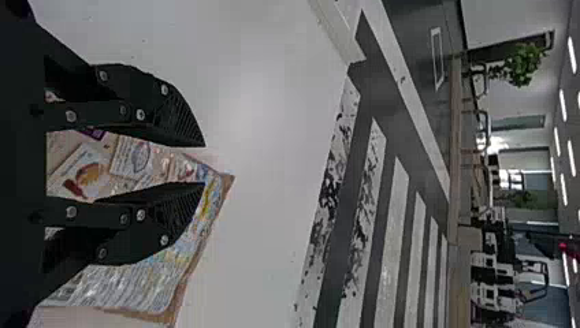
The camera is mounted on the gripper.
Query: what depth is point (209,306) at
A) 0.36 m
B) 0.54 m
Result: A) 0.36 m
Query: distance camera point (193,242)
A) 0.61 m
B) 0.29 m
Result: B) 0.29 m
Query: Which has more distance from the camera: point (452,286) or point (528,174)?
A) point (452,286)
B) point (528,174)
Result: B) point (528,174)
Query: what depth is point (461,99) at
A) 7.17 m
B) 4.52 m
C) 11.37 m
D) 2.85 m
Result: A) 7.17 m
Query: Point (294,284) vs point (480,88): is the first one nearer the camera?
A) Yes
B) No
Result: A) Yes
